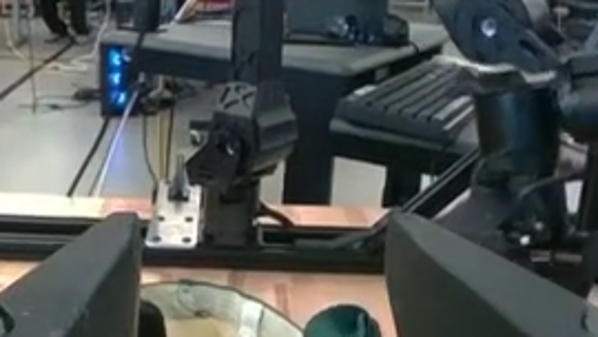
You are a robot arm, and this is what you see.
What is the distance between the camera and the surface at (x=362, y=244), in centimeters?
73.5 cm
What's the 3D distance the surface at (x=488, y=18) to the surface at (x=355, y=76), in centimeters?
50.4 cm
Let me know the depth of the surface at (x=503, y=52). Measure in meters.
0.533 m
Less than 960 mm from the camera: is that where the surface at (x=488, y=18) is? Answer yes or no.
Yes
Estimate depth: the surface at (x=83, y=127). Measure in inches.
149.6 in
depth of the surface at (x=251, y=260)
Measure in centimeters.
70.8 cm
